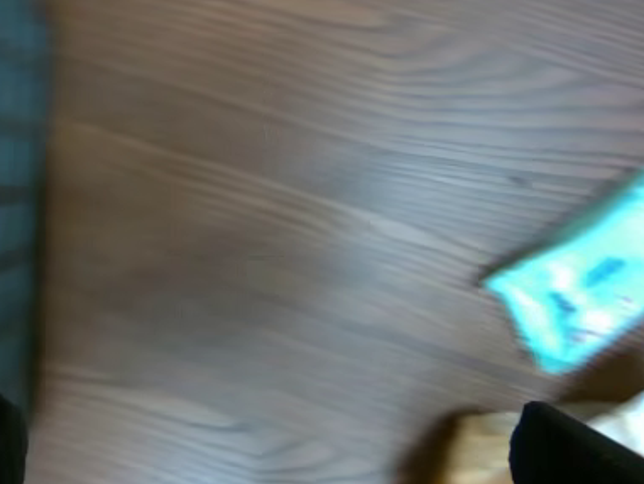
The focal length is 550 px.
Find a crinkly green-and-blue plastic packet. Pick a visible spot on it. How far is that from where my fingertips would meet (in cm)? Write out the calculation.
Where the fingertips would meet: pixel (258, 425), depth ≈ 9.5 cm
Crinkly green-and-blue plastic packet: pixel (631, 254), depth ≈ 32.6 cm
Ahead = object depth - fingertip depth = 32.6 - 9.5 = 23.1 cm
Right of the fingertips ≈ 22.1 cm
Down from the fingertips ≈ -2.0 cm
Straight-line distance = √(ahead² + right² + down²) = √(23.1² + 22.1² + (-2.0)²) = 32.0 cm
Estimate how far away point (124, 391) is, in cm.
38.1
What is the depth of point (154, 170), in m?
0.37
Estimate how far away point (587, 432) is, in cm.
7.9
